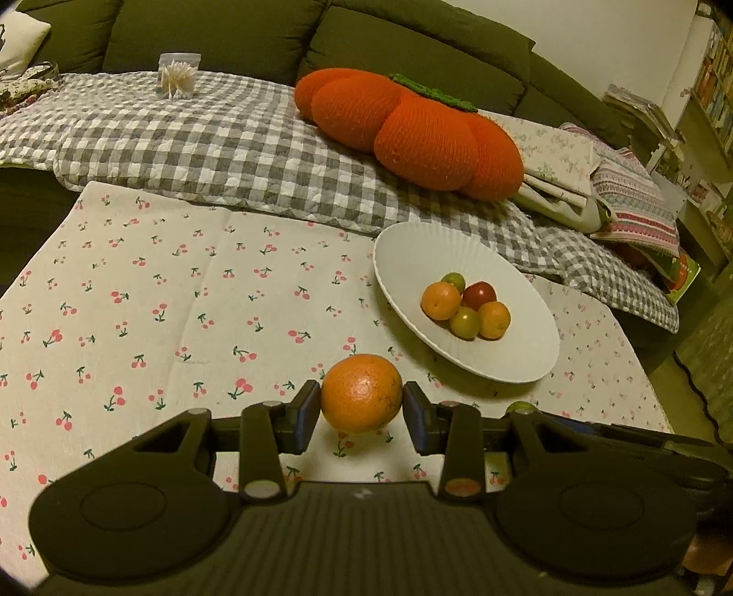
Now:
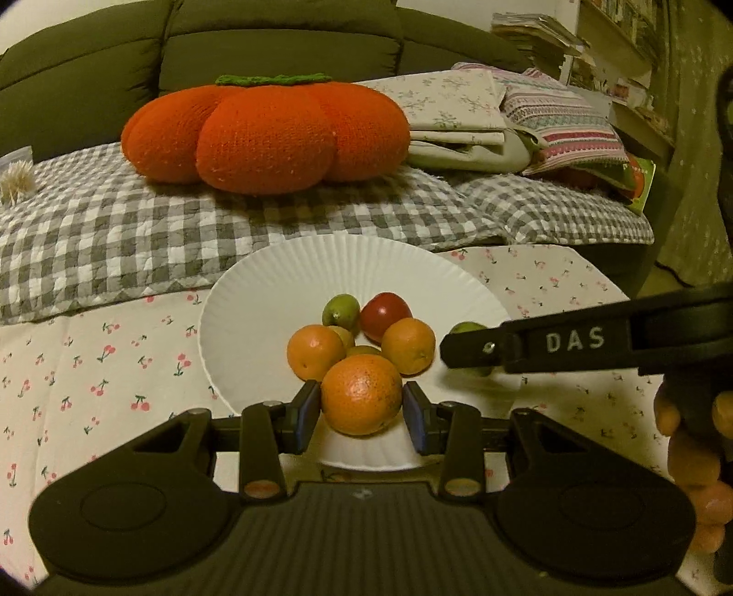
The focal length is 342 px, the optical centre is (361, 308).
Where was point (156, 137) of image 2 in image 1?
[349, 106]
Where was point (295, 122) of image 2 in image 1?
[456, 142]
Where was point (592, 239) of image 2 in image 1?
[626, 307]
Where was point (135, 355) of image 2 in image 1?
[297, 259]
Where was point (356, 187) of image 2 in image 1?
[472, 202]
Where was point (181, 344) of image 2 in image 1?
[338, 264]
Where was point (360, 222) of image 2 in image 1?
[471, 229]
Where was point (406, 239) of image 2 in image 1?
[498, 253]
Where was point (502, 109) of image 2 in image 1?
[591, 177]
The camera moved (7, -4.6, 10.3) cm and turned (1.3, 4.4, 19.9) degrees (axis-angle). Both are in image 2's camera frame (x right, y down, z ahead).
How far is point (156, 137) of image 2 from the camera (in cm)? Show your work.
Match in image 1: (349, 106)
Lens distortion: too large to triangulate
Depth ≈ 24.1 cm
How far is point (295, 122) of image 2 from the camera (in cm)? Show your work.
Match in image 1: (456, 142)
Lens distortion: too large to triangulate
Depth ≈ 26.4 cm
